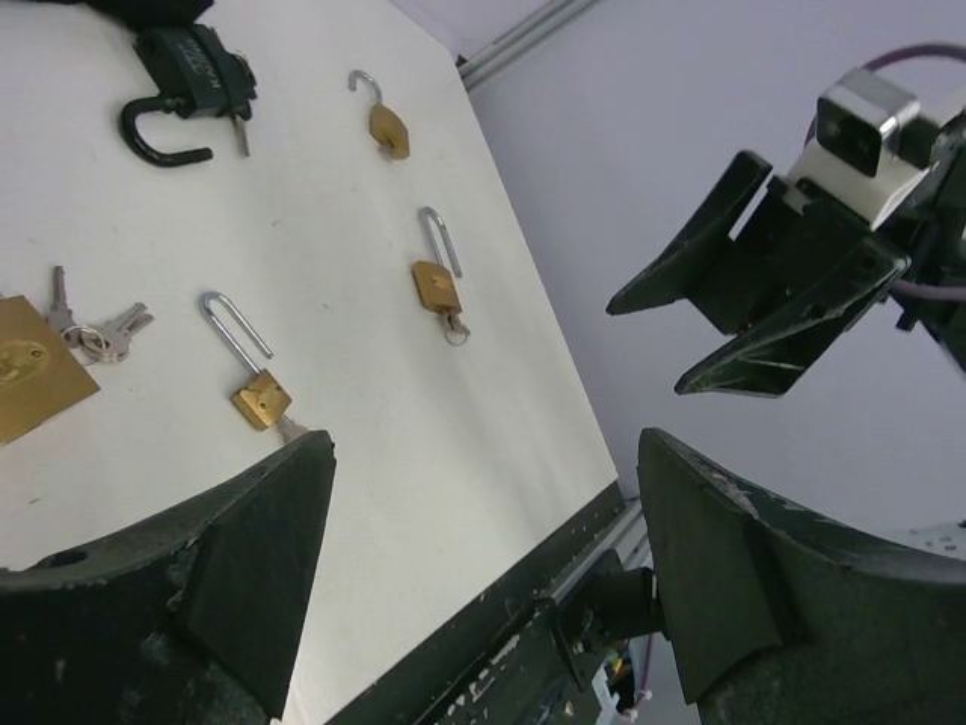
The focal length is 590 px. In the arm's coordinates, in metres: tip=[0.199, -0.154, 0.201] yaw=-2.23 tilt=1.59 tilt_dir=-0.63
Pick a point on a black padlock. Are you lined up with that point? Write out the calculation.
Black padlock: pixel (203, 79)
Spot straight below the gripper: (83, 599)
Gap right in the image ≈ -0.075 m, after correcting for the viewing angle (in raw pixels, the point is right of the landing spot)
Gap up in the image ≈ 0.301 m
Image right, in the arm's axes = (cos(yaw), sin(yaw)) = (cos(-2.23), sin(-2.23)) = (-0.612, -0.790)
Image up, in the arm's axes = (-sin(yaw), cos(yaw)) = (0.790, -0.612)
Move = gap right × image right + gap up × image up = -0.075 × (-0.612, -0.790) + 0.301 × (0.790, -0.612) = (0.284, -0.125) m
New position = tip + move = (0.199, -0.154) + (0.284, -0.125) = (0.483, -0.279) m
Length of the move = √(0.284² + (-0.125)²) = 0.310 m
Lined up (within 0.02 m)? 0.310 ≥ 0.02, so no
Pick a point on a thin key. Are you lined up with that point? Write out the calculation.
Thin key: pixel (62, 316)
Spot straight below the gripper: (83, 599)
Gap right in the image ≈ -0.061 m
Gap up in the image ≈ 0.107 m
Image right, in the arm's axes = (cos(yaw), sin(yaw)) = (cos(-2.23), sin(-2.23)) = (-0.612, -0.790)
Image up, in the arm's axes = (-sin(yaw), cos(yaw)) = (0.790, -0.612)
Move = gap right × image right + gap up × image up = -0.061 × (-0.612, -0.790) + 0.107 × (0.790, -0.612) = (0.122, -0.017) m
New position = tip + move = (0.199, -0.154) + (0.122, -0.017) = (0.321, -0.171) m
Length of the move = √(0.122² + (-0.017)²) = 0.123 m
Lined up (within 0.02 m)? 0.123 ≥ 0.02, so no
